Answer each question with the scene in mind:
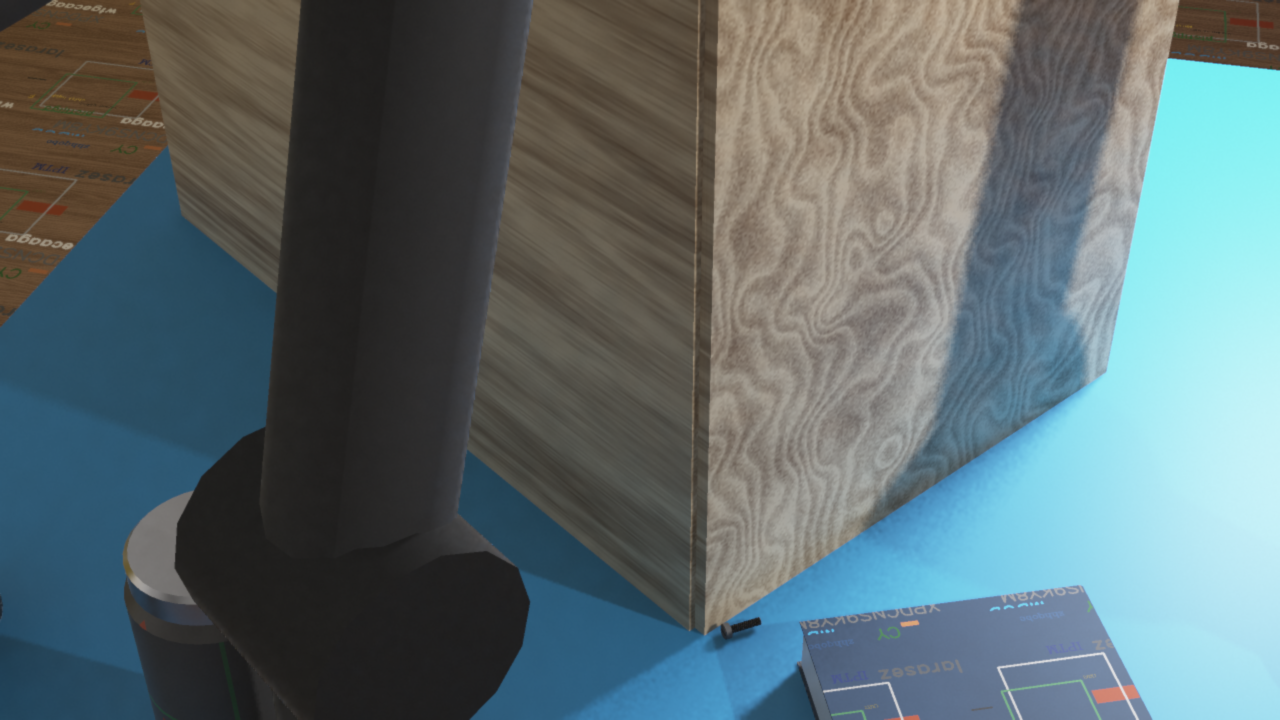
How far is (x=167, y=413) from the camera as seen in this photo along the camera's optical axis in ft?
3.122

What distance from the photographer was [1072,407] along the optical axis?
95.0cm

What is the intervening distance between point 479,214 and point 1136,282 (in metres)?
0.645

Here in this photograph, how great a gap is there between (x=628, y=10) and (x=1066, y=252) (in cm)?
31.8

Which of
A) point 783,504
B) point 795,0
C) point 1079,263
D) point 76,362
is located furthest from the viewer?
point 76,362

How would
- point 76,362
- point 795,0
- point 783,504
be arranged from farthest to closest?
1. point 76,362
2. point 783,504
3. point 795,0

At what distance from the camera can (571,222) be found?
2.473ft

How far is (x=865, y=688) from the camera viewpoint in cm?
75.8

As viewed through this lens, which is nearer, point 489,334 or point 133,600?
point 133,600

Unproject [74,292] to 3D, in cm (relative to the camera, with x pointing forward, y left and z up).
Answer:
(104.2, 33.4, 4.0)

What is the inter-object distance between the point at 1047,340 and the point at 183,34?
0.503 metres

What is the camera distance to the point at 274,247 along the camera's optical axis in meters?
1.014

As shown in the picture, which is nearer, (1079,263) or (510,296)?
(510,296)

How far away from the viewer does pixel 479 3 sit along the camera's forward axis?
17.97 inches

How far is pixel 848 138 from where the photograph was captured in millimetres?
713

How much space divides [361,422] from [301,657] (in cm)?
7.5

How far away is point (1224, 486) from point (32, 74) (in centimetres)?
258.8

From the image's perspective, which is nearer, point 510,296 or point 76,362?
point 510,296

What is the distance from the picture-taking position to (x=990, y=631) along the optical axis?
30.85 inches

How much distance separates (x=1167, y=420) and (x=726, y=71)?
41.2 centimetres

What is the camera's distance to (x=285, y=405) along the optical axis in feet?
1.708

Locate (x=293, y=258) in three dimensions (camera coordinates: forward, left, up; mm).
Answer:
(499, 98, 29)

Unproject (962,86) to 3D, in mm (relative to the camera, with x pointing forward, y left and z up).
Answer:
(750, -137, 116)
